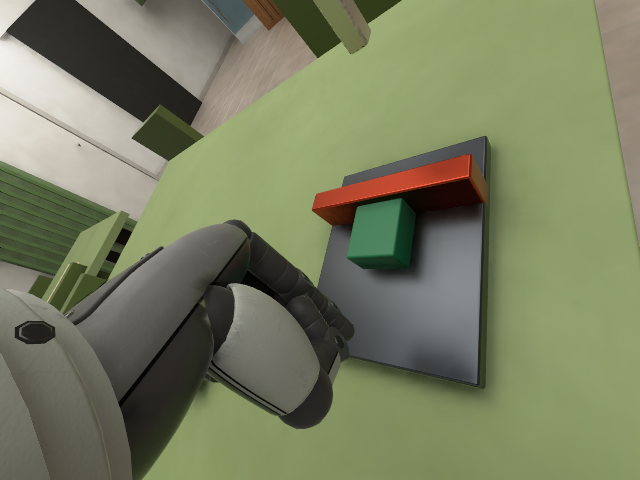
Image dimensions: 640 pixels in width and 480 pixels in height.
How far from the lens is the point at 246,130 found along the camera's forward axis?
63.3 centimetres

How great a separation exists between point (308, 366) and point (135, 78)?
5.55 meters

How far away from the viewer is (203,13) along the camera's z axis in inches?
208.16

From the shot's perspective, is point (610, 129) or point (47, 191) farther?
point (47, 191)

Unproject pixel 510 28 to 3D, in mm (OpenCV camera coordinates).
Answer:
(177, -197, 272)

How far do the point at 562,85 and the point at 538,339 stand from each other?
187mm

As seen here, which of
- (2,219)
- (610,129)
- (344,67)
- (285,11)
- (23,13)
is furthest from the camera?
(23,13)

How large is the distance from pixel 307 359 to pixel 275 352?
12 mm

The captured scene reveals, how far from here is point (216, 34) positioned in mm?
5448

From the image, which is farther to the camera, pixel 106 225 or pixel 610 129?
pixel 106 225

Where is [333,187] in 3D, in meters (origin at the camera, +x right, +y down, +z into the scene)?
(0.016, -0.062, 0.344)

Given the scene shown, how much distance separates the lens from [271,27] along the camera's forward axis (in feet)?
13.36

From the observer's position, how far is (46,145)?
11.597 ft

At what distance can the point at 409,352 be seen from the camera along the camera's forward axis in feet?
0.63

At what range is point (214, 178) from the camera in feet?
2.08

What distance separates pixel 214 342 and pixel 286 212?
0.32 m

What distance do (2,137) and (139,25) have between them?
2577 mm

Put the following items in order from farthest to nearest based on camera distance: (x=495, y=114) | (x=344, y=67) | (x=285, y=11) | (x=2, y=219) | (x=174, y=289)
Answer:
(x=2, y=219) → (x=285, y=11) → (x=344, y=67) → (x=495, y=114) → (x=174, y=289)

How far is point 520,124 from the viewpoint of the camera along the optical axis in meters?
0.22

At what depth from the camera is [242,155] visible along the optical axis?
1.915ft

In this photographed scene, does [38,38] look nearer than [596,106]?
No

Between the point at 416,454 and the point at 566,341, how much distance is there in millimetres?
107

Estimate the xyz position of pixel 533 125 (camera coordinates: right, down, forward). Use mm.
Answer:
(159, -85, 217)
